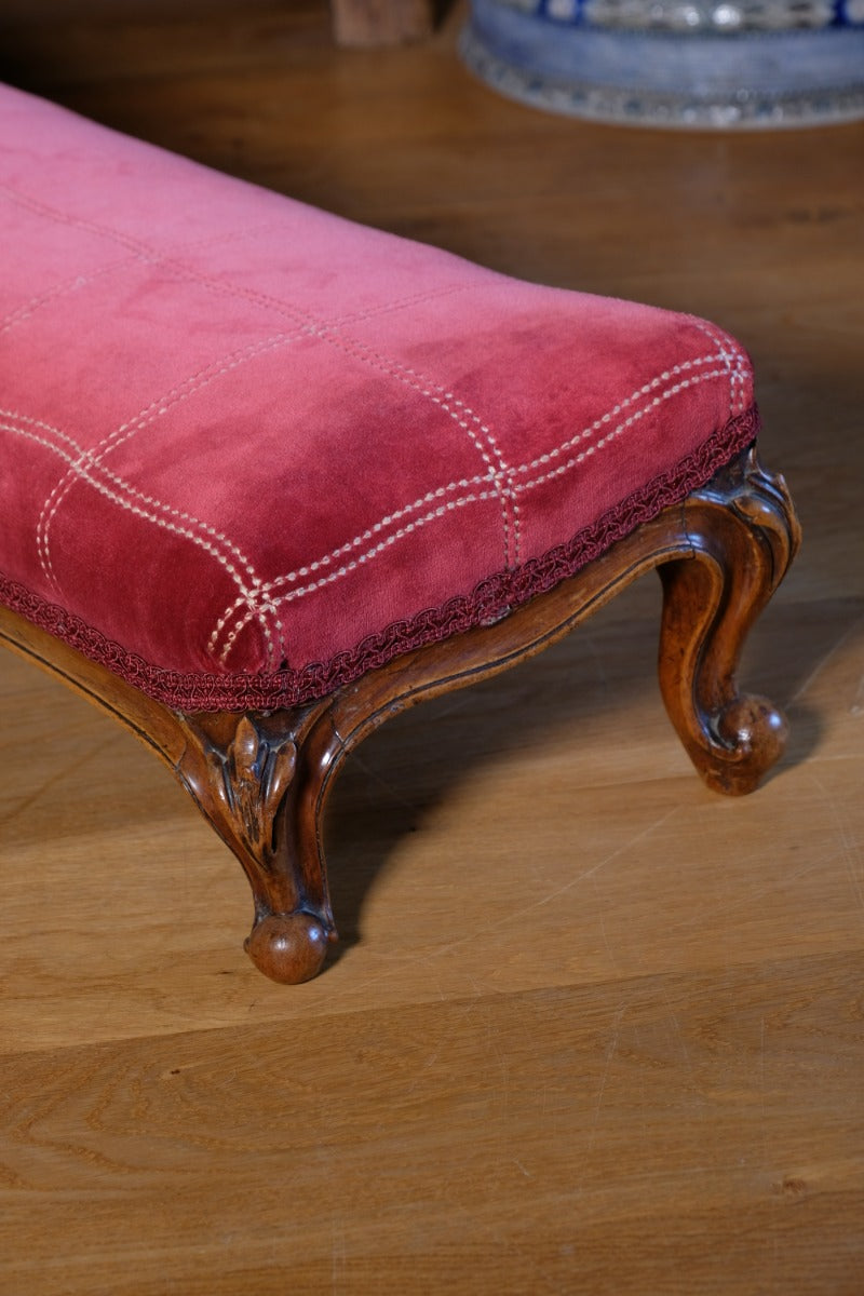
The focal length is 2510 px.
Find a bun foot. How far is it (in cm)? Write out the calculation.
Location: (289, 946)
Opposite edges: (246, 952), (335, 939)
Size in the image = √((335 − 246)² + (952 − 939)²) = 90 px
Actual size ≈ 3.5 cm
Distance = focal length × actual size / size in the image = 2510 × 3.5 / 90 = 97.6 cm
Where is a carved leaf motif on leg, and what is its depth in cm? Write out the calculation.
Location: (257, 782)
Opposite edges: (252, 718), (257, 854)
Size in the image = √((257 − 252)² + (854 − 718)²) = 136 px
Actual size ≈ 5.0 cm
Distance = focal length × actual size / size in the image = 2510 × 5.0 / 136 = 92.3 cm
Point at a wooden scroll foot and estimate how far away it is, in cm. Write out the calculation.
Location: (721, 621)
Opposite edges: (714, 786), (745, 453)
Size in the image = √((745 − 714)² + (786 − 453)²) = 334 px
Actual size ≈ 13.8 cm
Distance = focal length × actual size / size in the image = 2510 × 13.8 / 334 = 103.7 cm
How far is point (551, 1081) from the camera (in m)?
0.947
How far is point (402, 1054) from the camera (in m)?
0.964
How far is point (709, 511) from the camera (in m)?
0.989
